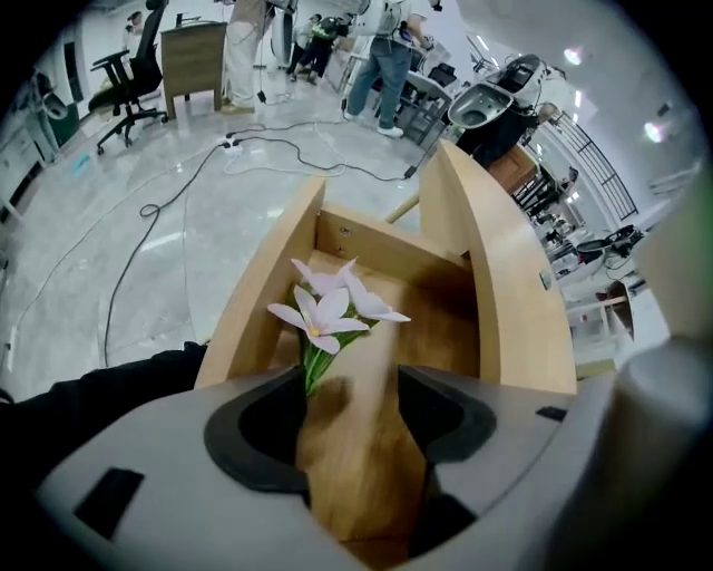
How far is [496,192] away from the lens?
308mm

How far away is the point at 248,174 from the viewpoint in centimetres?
62.2

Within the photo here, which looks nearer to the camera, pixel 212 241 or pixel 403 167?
pixel 212 241

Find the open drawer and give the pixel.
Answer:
(257, 293)

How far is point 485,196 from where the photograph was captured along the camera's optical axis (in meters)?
0.214

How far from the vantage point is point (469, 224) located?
0.485ft

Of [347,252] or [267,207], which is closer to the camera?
[347,252]

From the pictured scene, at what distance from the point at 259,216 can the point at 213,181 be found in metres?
0.332

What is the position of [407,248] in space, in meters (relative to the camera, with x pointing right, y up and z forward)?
(0.052, 0.037, 0.162)

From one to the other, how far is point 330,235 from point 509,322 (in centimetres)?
17.8

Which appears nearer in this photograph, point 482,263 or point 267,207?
point 482,263

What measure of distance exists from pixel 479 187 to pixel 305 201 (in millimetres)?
288

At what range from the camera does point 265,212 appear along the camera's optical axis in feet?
1.891

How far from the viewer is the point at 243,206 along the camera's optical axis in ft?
1.809

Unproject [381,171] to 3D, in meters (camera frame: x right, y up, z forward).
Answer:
(0.186, 0.785, 1.027)

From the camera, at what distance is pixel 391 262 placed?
7.35 inches

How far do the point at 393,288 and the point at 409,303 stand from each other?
0.028 meters

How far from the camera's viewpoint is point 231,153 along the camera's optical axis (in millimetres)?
623
